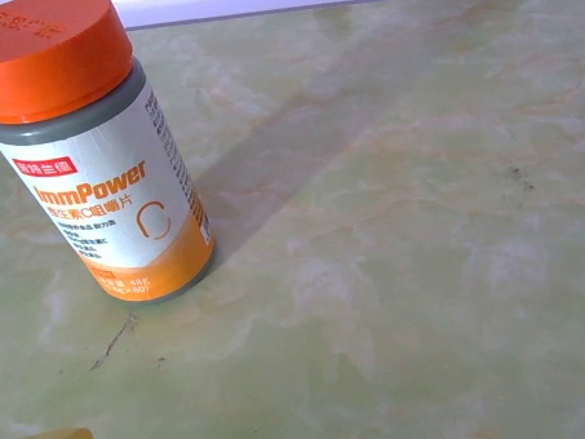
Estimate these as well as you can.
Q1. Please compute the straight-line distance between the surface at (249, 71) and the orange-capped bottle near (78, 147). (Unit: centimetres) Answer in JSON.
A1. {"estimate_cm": 20.7}

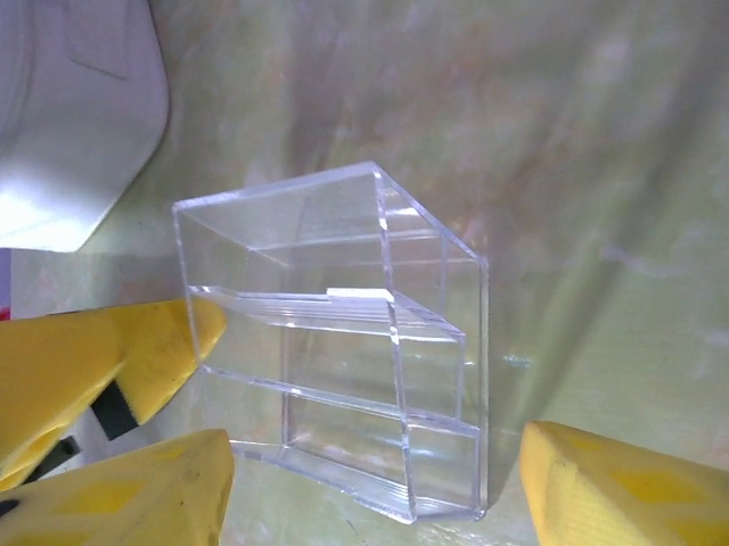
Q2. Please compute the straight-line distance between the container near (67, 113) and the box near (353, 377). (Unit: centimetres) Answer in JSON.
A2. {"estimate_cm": 23.5}

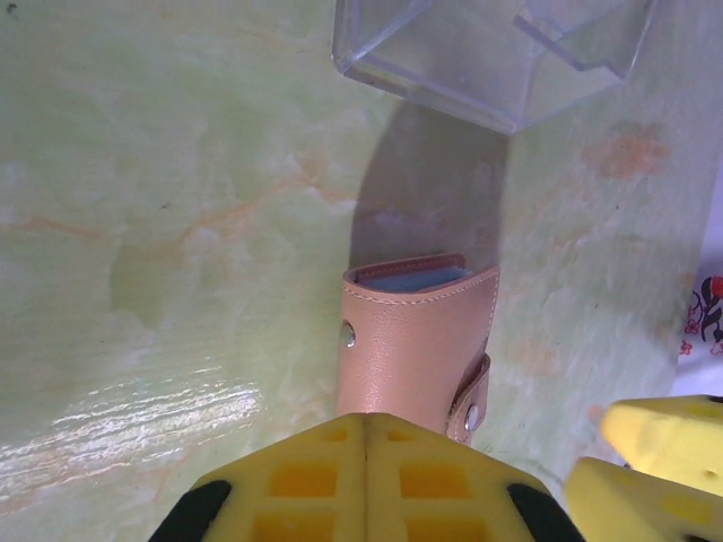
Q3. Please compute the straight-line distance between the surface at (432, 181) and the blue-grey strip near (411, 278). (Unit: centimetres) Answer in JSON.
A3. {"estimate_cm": 4.0}

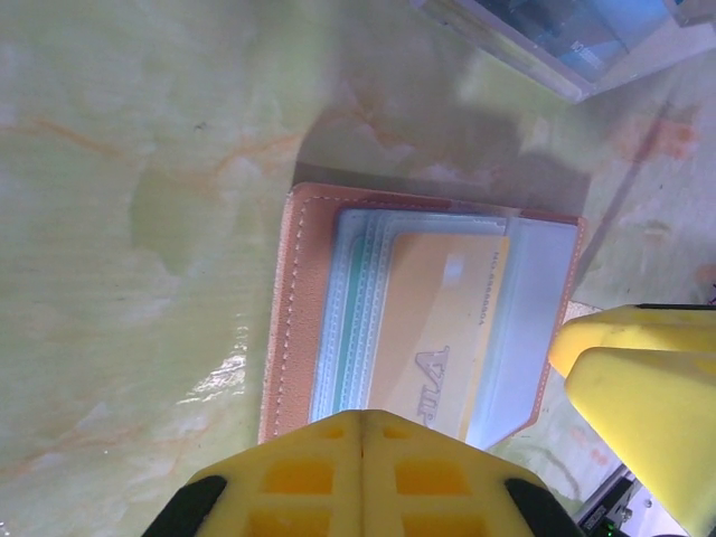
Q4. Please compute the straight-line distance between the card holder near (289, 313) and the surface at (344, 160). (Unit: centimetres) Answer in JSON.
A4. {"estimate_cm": 4.0}

